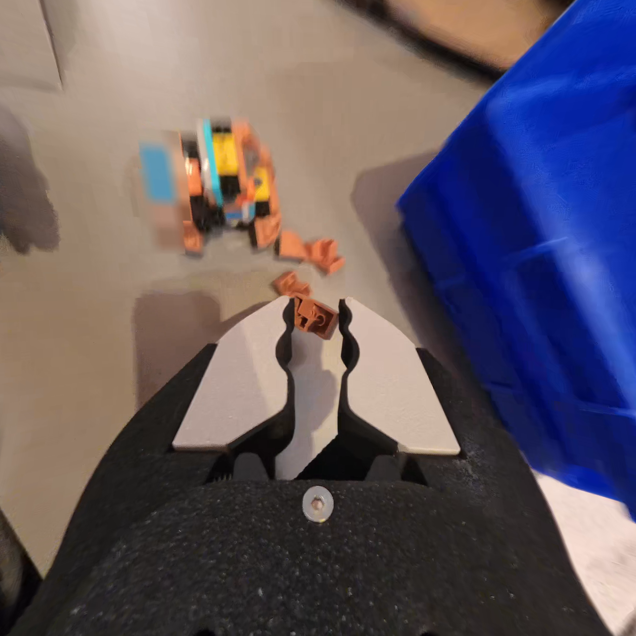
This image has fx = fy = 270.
### Please report how much more distance separates the camera from point x=256, y=274 than from point x=516, y=329. [cm]
3.9 cm

### Please report how much more distance separates the camera from point x=573, y=337 than from point x=210, y=599. [cm]
7.6 cm

### Please report how much more distance separates the camera from point x=591, y=314 than from point x=182, y=415. [cm]
3.7 cm

### From the camera, how far is point x=621, y=91 in cm?
16.7 cm

### Roughly how far is point x=573, y=337 from point x=256, y=274 in the actual scene in cm?
16.9 cm

